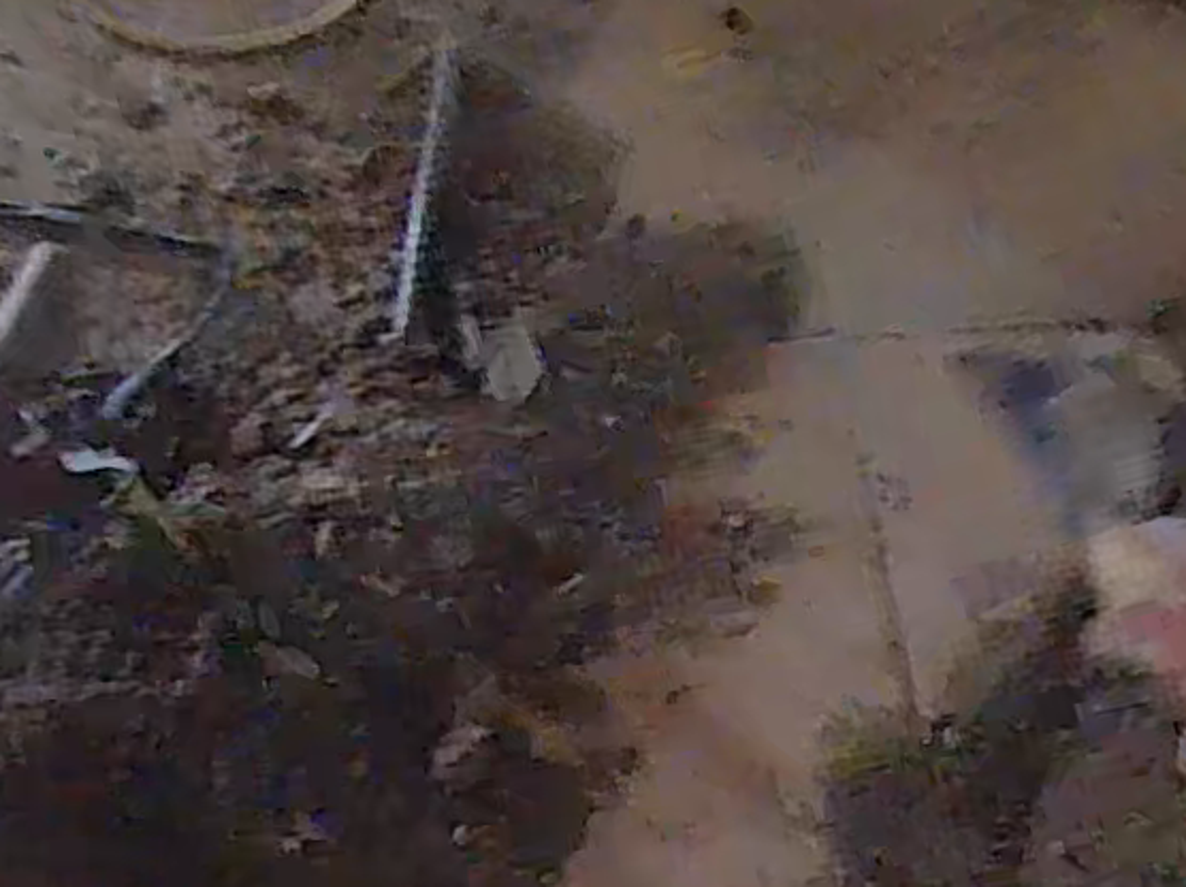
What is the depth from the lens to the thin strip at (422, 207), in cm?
72.0
